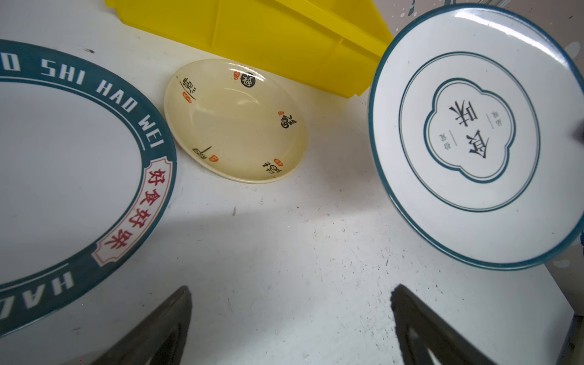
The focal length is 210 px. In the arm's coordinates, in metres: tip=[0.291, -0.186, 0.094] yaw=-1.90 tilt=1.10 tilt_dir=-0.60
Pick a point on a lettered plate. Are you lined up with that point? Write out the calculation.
Lettered plate: pixel (63, 158)
Going straight down, the gripper lands at: (239, 305)
Gap right in the picture ≈ -0.134 m
Gap up in the picture ≈ 0.081 m
Picture right, in the arm's axes = (cos(yaw), sin(yaw)) = (cos(-1.90), sin(-1.90)) = (-0.323, -0.946)
Picture up, in the arm's axes = (-sin(yaw), cos(yaw)) = (0.946, -0.323)
Move = gap right × picture right + gap up × picture up = -0.134 × (-0.323, -0.946) + 0.081 × (0.946, -0.323) = (0.120, 0.101) m
New position = tip + move = (0.291, -0.186) + (0.120, 0.101) = (0.411, -0.085) m
Distance to move = √(0.120² + 0.101²) = 0.157 m
Lined up (within 0.02 m)? 0.157 ≥ 0.02, so no
